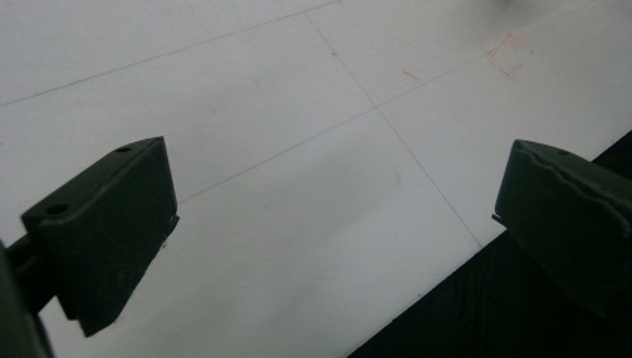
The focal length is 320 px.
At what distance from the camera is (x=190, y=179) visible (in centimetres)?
16.9

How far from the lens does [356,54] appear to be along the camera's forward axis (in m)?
0.227

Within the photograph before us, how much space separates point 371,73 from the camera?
0.222 m

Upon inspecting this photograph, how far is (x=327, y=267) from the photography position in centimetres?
16.5

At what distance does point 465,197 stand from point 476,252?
0.110 ft

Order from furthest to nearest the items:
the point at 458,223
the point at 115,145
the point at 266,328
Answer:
the point at 458,223
the point at 115,145
the point at 266,328

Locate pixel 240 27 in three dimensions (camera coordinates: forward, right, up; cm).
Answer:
(21.6, -5.0, 10.2)

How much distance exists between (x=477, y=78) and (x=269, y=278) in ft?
0.679

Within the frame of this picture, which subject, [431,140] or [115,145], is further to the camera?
[431,140]

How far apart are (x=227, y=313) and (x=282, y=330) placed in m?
0.027

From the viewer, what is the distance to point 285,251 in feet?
0.537

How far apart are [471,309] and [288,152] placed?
0.431 ft

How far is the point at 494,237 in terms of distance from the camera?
19.0 cm

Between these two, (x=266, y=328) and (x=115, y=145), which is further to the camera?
(x=115, y=145)

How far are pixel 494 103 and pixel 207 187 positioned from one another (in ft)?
0.674

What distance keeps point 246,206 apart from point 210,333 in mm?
61

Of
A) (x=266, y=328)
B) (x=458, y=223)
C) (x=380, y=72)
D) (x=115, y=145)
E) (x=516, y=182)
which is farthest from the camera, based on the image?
(x=380, y=72)

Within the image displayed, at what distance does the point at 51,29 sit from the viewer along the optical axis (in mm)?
190

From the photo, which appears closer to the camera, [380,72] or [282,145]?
[282,145]

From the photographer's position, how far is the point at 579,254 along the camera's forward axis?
64 millimetres

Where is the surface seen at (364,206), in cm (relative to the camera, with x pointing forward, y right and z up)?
(18.2, 2.8, -1.6)

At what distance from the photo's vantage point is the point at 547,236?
71 millimetres

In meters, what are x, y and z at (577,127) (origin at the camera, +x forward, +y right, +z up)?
(0.240, 0.197, 0.038)
